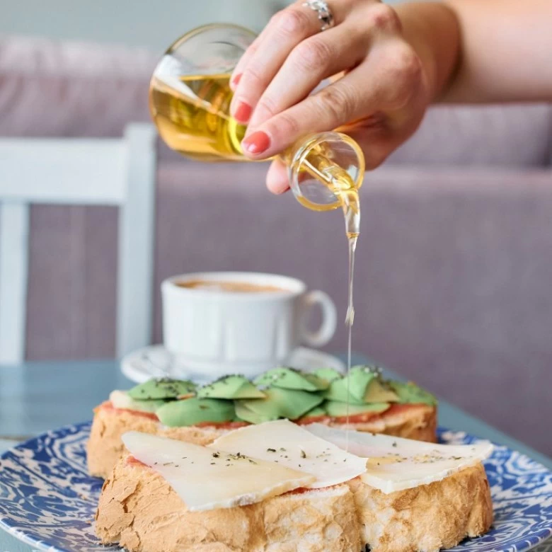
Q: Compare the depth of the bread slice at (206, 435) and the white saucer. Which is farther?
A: the white saucer
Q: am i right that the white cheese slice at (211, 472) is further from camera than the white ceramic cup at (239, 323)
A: no
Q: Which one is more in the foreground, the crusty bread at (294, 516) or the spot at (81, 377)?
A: the crusty bread at (294, 516)
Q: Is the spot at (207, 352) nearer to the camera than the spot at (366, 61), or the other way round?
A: the spot at (366, 61)
